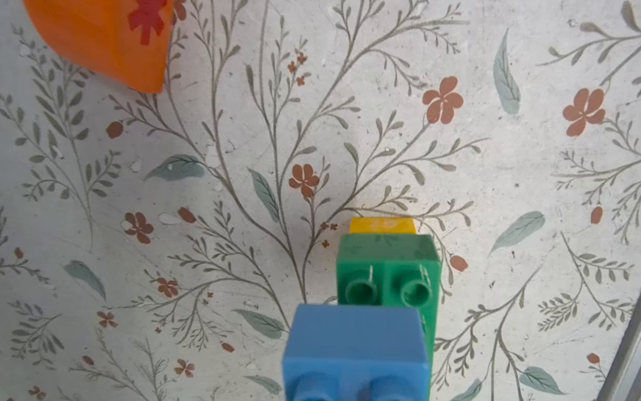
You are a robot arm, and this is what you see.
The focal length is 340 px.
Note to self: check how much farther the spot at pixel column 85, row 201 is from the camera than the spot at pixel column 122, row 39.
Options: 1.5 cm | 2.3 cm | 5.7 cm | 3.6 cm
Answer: 5.7 cm
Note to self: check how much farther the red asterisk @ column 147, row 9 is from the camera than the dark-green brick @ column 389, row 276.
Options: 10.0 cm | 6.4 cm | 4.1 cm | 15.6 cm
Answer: 4.1 cm
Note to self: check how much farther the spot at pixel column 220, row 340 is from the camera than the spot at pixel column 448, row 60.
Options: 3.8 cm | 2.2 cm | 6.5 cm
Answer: 6.5 cm
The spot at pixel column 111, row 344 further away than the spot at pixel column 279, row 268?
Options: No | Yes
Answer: Yes
